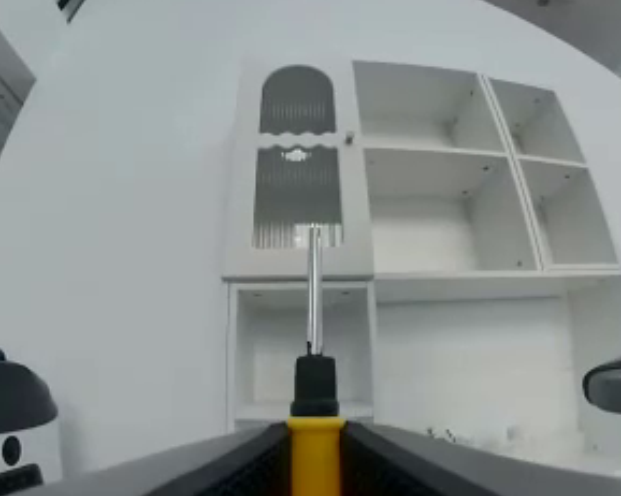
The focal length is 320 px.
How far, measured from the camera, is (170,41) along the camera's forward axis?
1.216 meters

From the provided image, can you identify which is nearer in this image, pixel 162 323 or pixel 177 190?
pixel 162 323

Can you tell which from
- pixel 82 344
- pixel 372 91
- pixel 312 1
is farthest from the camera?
pixel 312 1

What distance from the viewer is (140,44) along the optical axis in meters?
1.222

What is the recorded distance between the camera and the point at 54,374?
0.745 meters

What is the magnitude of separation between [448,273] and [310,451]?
595mm

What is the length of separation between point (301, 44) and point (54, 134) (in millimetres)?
1029

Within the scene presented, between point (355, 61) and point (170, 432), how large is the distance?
1102 millimetres

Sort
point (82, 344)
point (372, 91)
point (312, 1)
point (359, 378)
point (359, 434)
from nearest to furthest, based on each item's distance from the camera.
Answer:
point (359, 434) < point (359, 378) < point (82, 344) < point (372, 91) < point (312, 1)

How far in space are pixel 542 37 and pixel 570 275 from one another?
1.533 m

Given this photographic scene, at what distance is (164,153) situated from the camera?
0.995 metres

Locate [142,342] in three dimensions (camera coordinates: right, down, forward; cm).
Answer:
(-44.9, 24.7, 78.5)

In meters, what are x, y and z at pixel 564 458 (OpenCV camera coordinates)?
(0.741, 0.597, 0.683)

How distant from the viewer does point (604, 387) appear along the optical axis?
141mm

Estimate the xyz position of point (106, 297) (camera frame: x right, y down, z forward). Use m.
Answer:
(-0.581, 0.133, 0.826)

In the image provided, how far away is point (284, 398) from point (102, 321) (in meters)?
0.553

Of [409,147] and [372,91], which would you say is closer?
[409,147]

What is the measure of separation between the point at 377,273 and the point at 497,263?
0.404 meters

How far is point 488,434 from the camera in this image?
71.9 centimetres

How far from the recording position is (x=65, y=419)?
70.1cm

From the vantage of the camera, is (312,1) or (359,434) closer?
(359,434)

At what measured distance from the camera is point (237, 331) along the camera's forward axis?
59.1cm

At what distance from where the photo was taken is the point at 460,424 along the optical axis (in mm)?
731
